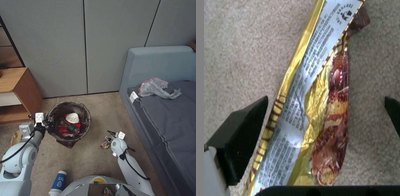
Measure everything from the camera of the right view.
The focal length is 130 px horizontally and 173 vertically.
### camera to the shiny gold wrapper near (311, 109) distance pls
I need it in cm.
11.6

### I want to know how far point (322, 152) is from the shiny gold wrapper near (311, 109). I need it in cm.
2.9

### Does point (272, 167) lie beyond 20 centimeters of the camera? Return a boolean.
False

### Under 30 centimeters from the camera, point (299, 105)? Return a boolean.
True

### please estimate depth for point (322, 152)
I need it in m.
0.114

